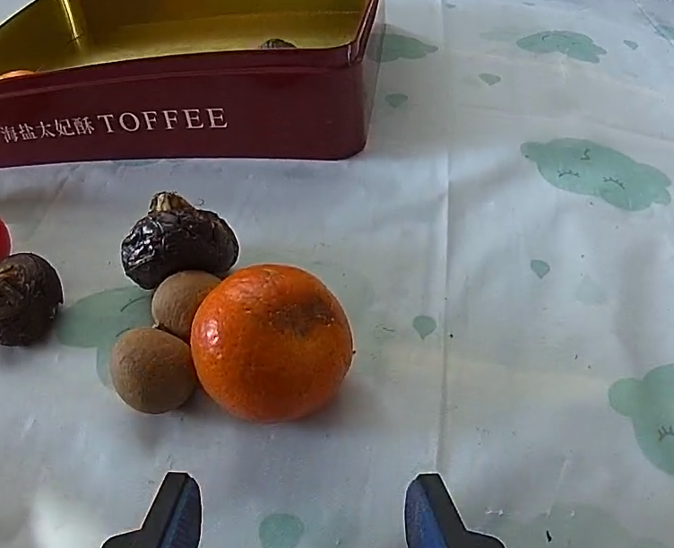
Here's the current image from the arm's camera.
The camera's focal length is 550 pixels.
Operator: Looking at this photo, what's the depth of the red toffee tin at (162, 119)?
Robot: I'd say 22.5cm.
Operator: Estimate the real-world distance between the red toffee tin at (162, 119) and the spot at (541, 369).
Robot: Around 18.0cm.
Operator: camera to the cloud-print tablecloth at (662, 274) distance pls
Robot: I'd say 18.3cm.
Operator: How distant is the cloud-print tablecloth at (662, 274) from the spot at (370, 66)?
Robot: Approximately 15.2cm.
Operator: Next, the distance between the spot at (116, 242) and the spot at (335, 60).
Robot: I get 10.9cm.
Operator: Is it the spot at (370, 66) or the spot at (335, 60) that's farther from the camera?
Robot: Farther: the spot at (370, 66)
